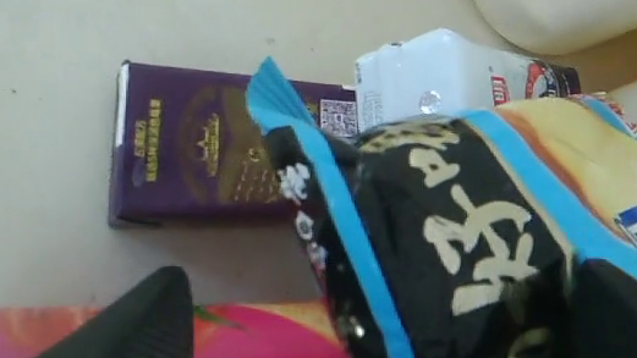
Please give the horizontal and the vertical move that line up the jaws with the purple box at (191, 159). In m, please. No need to be exact. Count right and up as positive.
=> (-0.06, 0.00)
find the forward offset of the purple box from the fingertips along the tool axis
In m, please. No need to be exact.
=> 0.07
